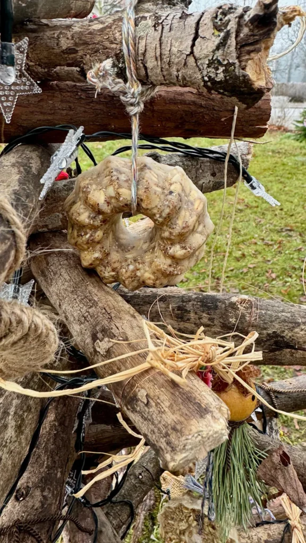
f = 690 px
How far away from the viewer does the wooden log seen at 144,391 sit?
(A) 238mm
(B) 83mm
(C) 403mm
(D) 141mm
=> C
